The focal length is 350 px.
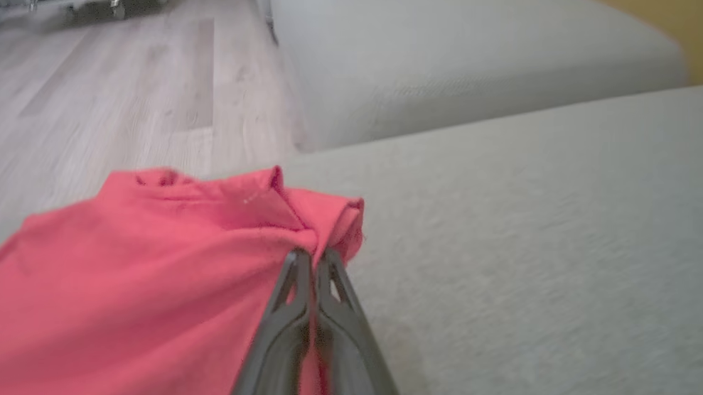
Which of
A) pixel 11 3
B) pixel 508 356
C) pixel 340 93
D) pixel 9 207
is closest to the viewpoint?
pixel 508 356

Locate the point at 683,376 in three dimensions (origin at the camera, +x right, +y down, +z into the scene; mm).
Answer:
(148, 79, 156)

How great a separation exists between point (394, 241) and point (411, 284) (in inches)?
1.31

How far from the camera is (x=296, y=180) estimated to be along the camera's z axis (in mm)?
274

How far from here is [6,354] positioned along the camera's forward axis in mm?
115

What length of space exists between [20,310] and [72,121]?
1297 mm

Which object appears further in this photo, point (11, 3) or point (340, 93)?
point (11, 3)

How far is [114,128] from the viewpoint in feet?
3.491

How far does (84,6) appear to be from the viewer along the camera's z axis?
2161 millimetres

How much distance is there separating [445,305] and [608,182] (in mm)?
166

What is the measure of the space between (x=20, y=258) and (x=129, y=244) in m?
0.071

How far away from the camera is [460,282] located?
194 millimetres

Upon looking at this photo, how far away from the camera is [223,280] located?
0.129m

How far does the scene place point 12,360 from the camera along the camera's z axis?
0.372 feet

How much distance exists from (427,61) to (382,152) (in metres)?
0.270

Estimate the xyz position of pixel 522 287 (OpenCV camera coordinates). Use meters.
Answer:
(0.091, 0.048, 0.192)

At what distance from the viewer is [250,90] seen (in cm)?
124.5

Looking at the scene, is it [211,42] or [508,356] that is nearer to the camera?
[508,356]

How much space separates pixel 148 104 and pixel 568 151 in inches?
50.43

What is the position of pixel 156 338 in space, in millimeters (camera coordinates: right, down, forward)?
(-76, 55, 124)

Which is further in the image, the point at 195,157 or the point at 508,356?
the point at 195,157

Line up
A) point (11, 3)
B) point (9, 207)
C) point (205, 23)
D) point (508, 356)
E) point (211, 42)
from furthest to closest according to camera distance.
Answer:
point (11, 3) → point (205, 23) → point (211, 42) → point (9, 207) → point (508, 356)

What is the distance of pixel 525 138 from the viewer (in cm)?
31.7
